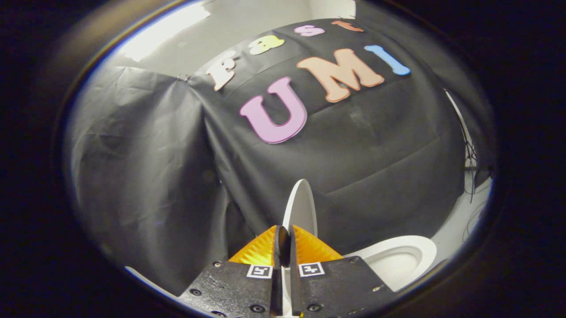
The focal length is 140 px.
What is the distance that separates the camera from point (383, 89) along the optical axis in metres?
0.44

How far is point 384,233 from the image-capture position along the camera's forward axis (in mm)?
461

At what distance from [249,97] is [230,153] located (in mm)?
360

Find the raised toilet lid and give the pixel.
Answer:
[301, 207]

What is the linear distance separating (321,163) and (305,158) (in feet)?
0.22

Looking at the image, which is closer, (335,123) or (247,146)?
(335,123)

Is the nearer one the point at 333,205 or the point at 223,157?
the point at 333,205

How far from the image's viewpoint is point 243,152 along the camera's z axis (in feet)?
2.25

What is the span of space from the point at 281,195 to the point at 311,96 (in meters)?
0.53

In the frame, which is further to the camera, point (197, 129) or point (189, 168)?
point (197, 129)

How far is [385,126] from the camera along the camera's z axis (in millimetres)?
459

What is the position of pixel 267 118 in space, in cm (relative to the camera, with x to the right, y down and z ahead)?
(-9.1, -23.8, 64.1)

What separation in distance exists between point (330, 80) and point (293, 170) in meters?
0.51

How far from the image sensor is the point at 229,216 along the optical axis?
20.26 inches

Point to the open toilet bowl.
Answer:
[398, 258]

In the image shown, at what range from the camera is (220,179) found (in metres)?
0.63

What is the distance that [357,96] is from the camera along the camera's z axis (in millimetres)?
489

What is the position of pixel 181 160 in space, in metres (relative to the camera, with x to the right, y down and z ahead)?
(-0.453, -0.008, 0.491)

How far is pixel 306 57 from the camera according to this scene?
543 millimetres
